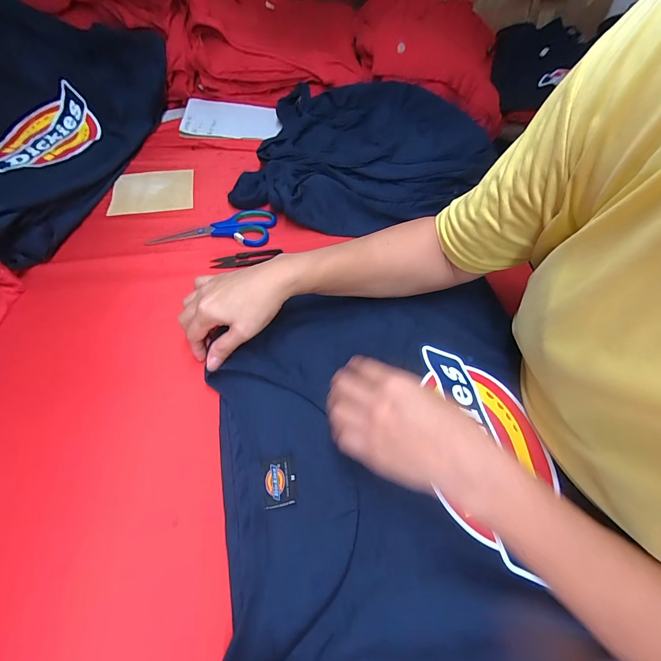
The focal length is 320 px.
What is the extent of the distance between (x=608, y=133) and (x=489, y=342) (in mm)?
241

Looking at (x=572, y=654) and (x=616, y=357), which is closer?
(x=616, y=357)

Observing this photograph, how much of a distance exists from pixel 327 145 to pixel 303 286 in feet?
1.064

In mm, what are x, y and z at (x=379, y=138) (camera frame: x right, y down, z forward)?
(84, -332, 551)

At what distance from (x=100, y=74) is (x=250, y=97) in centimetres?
26.2

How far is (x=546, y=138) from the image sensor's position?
0.220 m

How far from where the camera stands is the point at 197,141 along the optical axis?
0.596m

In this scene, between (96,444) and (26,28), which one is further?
(26,28)

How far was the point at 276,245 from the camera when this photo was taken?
46.5 centimetres

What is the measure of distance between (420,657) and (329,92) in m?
0.809

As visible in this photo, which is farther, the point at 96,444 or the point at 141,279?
the point at 141,279

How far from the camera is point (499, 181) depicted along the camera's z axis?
10.49 inches

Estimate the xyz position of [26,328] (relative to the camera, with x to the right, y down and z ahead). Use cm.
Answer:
(-36.1, -0.2, 37.9)

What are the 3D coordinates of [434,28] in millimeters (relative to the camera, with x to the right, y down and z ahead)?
(261, -756, 798)

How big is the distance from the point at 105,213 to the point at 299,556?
21.32 inches

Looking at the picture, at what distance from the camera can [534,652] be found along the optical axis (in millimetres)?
238

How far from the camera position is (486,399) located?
351mm

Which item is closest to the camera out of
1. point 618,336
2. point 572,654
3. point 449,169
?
point 618,336

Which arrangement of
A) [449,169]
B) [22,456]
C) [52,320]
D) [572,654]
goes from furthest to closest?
[449,169], [52,320], [22,456], [572,654]

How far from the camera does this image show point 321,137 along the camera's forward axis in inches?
21.35

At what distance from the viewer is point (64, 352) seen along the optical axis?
0.376 metres

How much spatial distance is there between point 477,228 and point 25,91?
0.812 meters

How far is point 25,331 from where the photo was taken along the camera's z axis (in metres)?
0.377
